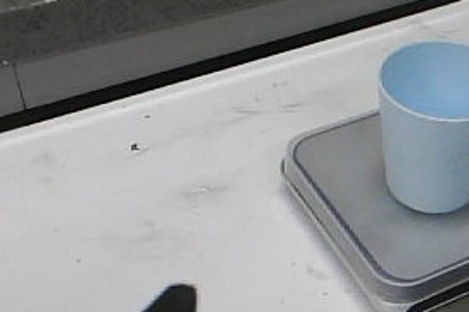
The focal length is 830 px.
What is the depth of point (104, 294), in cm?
49.8
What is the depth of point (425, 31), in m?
0.732
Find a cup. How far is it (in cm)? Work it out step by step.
Pixel: (444, 92)
Opposite edges: (445, 43), (445, 212)
Size in the image = 212 - 43 = 169 px
Actual size ≈ 10.0 cm
Depth = focal length * actual size / size in the image = 830 * 10.0 / 169 = 49.1 cm
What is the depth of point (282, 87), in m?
0.661
